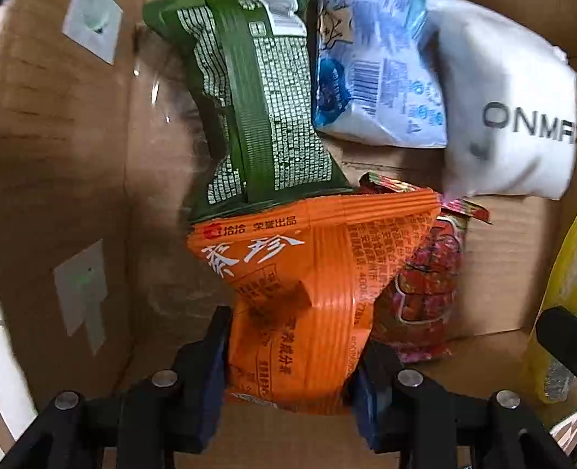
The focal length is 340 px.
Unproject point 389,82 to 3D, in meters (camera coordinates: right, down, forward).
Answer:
(0.045, -0.067, 0.134)

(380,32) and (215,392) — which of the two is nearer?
(215,392)

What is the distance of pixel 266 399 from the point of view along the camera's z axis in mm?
90

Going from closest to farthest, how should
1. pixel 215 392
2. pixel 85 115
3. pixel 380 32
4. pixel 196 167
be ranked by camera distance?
pixel 215 392 → pixel 85 115 → pixel 380 32 → pixel 196 167

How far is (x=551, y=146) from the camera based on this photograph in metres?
0.13

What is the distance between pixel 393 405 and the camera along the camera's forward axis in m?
0.07

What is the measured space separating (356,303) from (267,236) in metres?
0.03

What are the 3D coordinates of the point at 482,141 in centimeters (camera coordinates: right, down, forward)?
(9.5, -4.4, 13.9)

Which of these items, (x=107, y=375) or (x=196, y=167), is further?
(x=196, y=167)

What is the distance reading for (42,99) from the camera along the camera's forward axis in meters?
0.08

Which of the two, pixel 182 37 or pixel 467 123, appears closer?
pixel 182 37

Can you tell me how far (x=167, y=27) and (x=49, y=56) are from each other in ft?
0.18

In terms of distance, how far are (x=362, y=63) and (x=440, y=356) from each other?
0.18 meters

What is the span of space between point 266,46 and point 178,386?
0.12m

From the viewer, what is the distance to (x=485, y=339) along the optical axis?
21.7 centimetres

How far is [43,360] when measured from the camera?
84 millimetres

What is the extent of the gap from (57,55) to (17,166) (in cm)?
3.9

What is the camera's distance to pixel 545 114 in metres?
0.12

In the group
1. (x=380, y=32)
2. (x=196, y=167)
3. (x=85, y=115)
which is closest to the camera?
(x=85, y=115)

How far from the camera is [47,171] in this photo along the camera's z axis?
0.09 meters

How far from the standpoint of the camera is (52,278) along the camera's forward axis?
94 mm

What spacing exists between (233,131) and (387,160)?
98mm

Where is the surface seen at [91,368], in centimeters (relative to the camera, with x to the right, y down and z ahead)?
(-8.5, 5.9, 12.0)
